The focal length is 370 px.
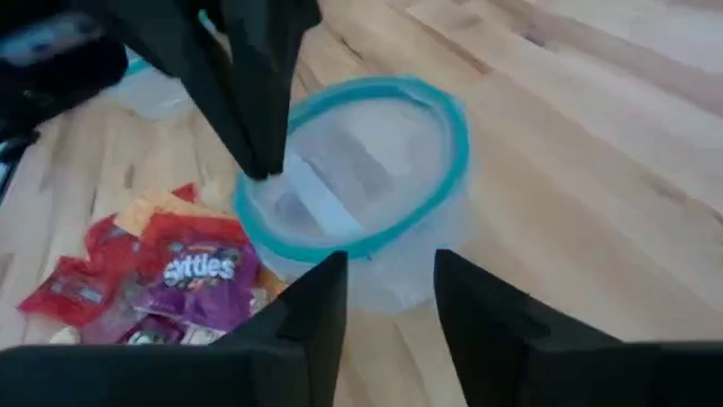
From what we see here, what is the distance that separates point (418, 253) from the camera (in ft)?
0.75

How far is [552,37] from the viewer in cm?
31.9

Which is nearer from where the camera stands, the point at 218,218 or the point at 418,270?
the point at 418,270

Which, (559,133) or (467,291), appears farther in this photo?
(559,133)

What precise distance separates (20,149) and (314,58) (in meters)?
0.46

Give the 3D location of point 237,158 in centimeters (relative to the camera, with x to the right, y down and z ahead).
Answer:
(-4.3, -1.6, 13.0)

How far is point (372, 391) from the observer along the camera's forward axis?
0.19 meters

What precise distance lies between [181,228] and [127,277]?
0.169 feet

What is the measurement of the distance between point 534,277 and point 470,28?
0.28 m

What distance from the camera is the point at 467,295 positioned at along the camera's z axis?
0.266 feet

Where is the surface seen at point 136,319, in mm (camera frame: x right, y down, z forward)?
(-142, 73, 233)

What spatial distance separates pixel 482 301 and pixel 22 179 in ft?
1.99

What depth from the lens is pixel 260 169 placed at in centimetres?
12.9

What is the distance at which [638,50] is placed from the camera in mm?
277

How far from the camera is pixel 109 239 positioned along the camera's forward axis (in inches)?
12.75

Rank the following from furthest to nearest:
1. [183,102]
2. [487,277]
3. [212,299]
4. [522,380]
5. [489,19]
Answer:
[183,102] → [489,19] → [212,299] → [487,277] → [522,380]

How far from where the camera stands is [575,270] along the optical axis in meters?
0.19
